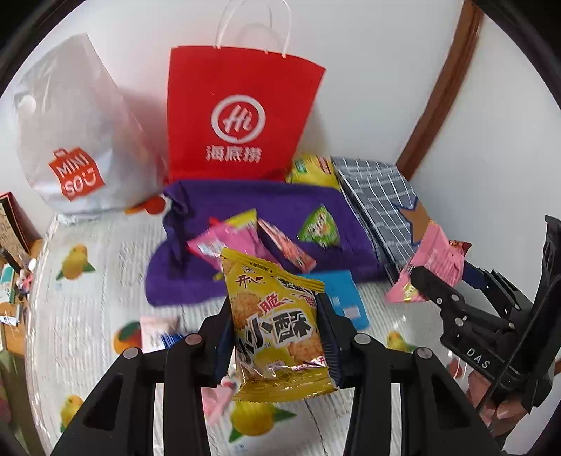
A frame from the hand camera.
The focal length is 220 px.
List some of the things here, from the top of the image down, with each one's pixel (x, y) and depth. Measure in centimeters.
- red paper bag: [237, 113], 28.5 cm
- gray checkered cloth bag: [374, 189], 49.5 cm
- green snack packet: [320, 228], 35.4 cm
- purple cloth: [175, 275], 24.9 cm
- blue packet: [342, 290], 26.2 cm
- blue packet: [168, 340], 19.7 cm

